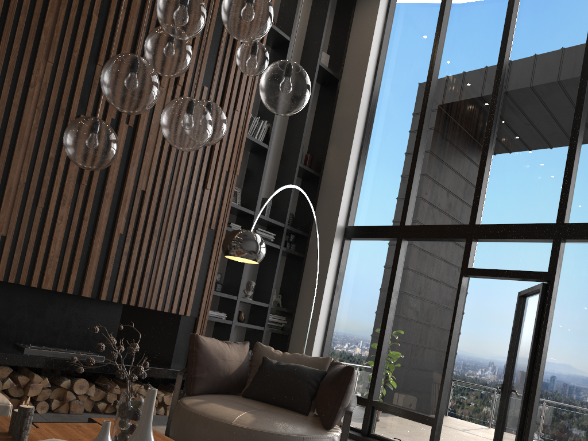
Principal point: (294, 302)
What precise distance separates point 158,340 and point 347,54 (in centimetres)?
457

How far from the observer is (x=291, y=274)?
6696 mm

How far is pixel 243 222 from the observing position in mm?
6062

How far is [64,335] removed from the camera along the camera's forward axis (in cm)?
482

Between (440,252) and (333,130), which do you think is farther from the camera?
(333,130)

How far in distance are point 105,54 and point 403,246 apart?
3.60 metres

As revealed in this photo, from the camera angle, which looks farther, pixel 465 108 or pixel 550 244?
pixel 465 108

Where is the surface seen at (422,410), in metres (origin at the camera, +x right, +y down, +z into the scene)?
(1.38, 1.16, 5.38)

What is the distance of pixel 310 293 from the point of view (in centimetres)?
645

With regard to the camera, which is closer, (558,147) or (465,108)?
(558,147)

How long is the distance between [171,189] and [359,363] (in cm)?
294

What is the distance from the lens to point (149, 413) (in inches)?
71.6

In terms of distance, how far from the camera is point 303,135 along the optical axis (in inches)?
251

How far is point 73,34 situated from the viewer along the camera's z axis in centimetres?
420

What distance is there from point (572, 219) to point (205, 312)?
147 inches

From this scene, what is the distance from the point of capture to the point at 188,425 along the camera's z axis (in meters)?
3.56

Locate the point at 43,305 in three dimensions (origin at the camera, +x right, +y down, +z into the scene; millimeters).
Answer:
(-2326, 32, 4663)

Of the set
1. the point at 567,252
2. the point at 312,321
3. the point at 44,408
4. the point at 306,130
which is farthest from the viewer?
the point at 306,130

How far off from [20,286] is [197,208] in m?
1.81

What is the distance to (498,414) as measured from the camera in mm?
5423

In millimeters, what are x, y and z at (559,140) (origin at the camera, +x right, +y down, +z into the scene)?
(2583, -1573, 4900)

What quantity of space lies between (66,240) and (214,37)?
2.60 metres

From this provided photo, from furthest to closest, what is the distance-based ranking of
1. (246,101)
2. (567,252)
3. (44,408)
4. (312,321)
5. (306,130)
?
(306,130), (312,321), (246,101), (567,252), (44,408)
